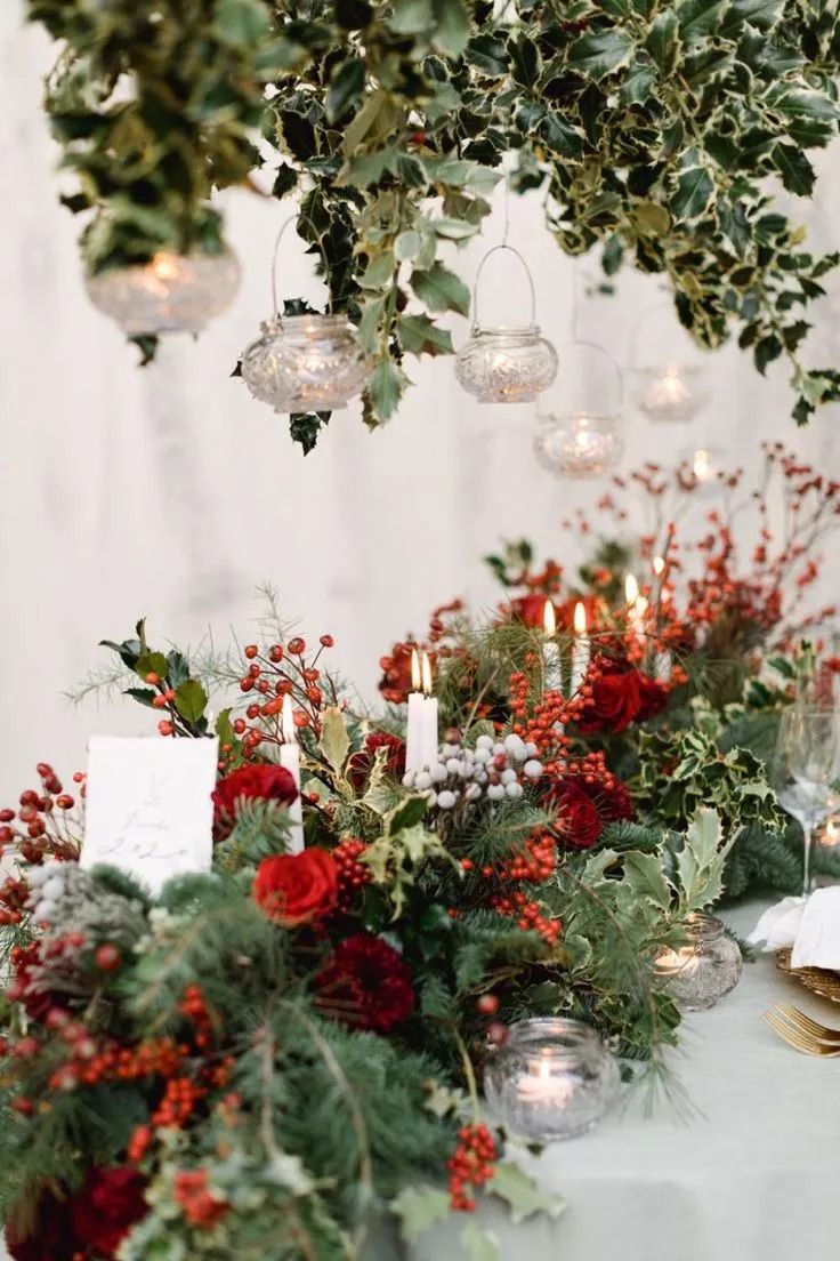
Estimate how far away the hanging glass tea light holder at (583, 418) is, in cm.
214.8
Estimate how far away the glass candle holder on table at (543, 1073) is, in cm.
95.0
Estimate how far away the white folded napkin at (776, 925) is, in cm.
132.3
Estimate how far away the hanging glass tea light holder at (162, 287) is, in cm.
84.9
